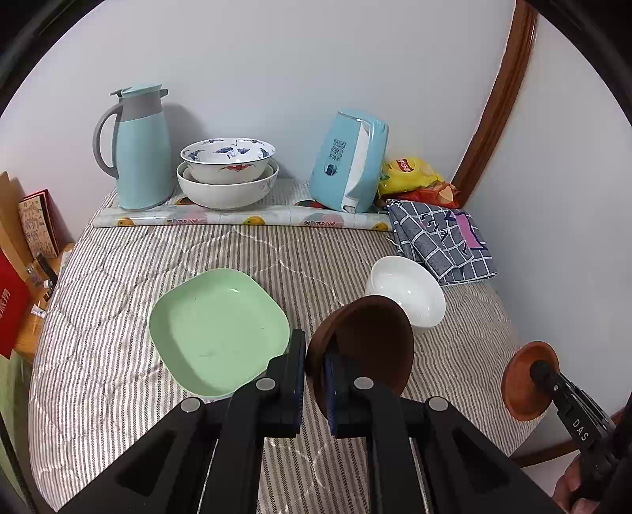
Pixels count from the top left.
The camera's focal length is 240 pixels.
does the spot at (303, 233) sit further than 20 centimetres away from the lens
A. No
B. Yes
B
Which is closest to the camera between the spot at (186, 106) and the spot at (119, 371)?
A. the spot at (119, 371)
B. the spot at (186, 106)
A
Estimate the true distance between the spot at (303, 233) and the spot at (498, 298).
A. 48.3 centimetres
B. 30.6 centimetres
A
Would you say the spot at (120, 375) or the spot at (498, 298) is farther from the camera?
A. the spot at (120, 375)
B. the spot at (498, 298)
B
How far does the spot at (214, 435) sit from the spot at (122, 157)?
A. 46.0 centimetres
B. 69.9 centimetres
A
From the camera's point of view, is the spot at (214, 435) more than 3 centimetres away?
A. No
B. Yes
B
What's the depth to the spot at (122, 157)?
A. 29.1 centimetres
B. 60.5 centimetres
C. 125.6 centimetres
A
